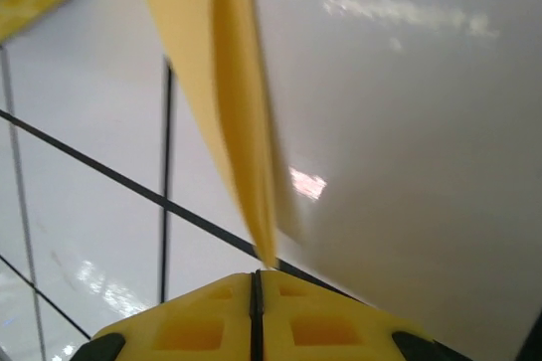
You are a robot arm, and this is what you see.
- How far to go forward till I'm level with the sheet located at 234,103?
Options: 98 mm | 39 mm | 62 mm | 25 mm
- 25 mm
